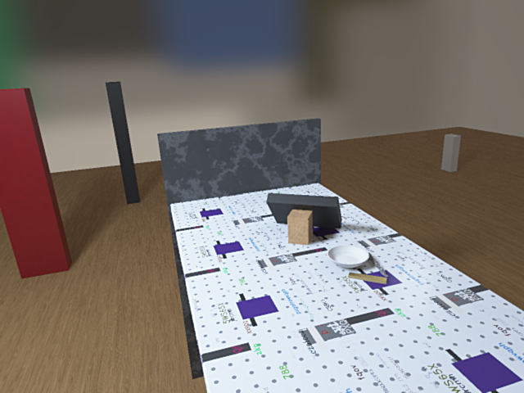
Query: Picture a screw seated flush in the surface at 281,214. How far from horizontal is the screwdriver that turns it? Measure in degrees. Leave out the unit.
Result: 42
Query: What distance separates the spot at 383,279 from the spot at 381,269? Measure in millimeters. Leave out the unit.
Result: 35
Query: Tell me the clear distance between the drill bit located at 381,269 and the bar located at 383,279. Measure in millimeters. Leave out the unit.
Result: 8
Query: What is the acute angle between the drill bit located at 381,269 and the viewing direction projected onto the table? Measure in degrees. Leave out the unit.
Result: 5
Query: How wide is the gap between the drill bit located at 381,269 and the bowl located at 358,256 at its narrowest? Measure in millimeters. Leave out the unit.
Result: 12
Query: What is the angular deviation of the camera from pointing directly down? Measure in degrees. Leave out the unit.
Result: 71
